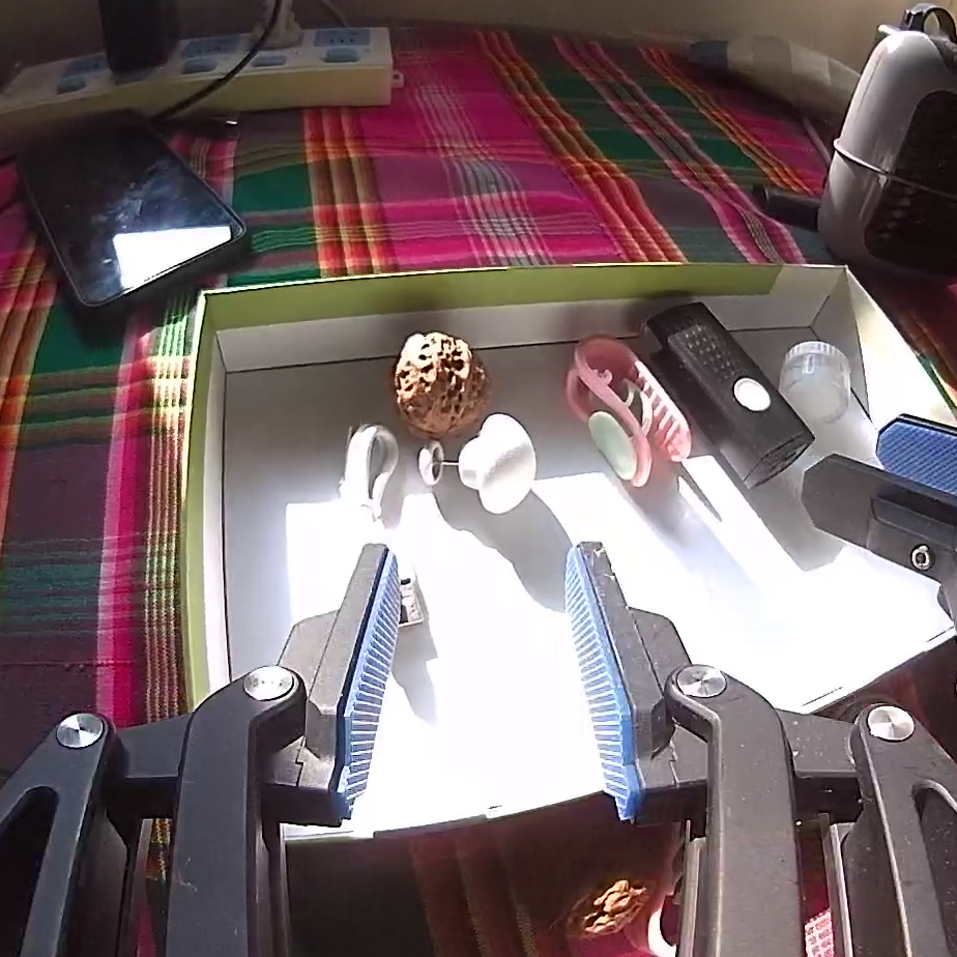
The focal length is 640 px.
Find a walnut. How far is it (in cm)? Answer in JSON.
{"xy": [438, 373], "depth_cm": 17.4}
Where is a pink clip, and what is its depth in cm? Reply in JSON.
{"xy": [605, 364], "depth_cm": 20.0}
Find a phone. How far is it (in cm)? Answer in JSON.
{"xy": [127, 224], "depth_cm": 23.0}
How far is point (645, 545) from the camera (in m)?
0.179
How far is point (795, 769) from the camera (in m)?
0.064
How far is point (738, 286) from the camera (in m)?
0.223
